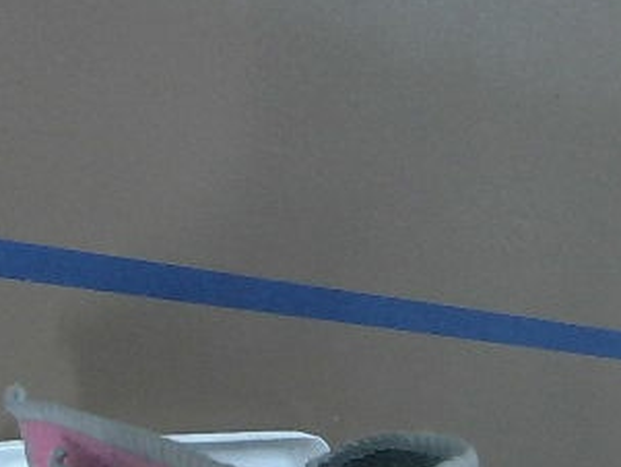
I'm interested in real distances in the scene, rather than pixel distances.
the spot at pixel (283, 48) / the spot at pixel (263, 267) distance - 7 centimetres
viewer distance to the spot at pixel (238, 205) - 28 centimetres
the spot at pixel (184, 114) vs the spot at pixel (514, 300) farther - The spot at pixel (514, 300)
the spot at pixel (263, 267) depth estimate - 28 centimetres
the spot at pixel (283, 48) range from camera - 29 centimetres
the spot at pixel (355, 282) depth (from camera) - 30 centimetres
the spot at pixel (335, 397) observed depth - 30 centimetres
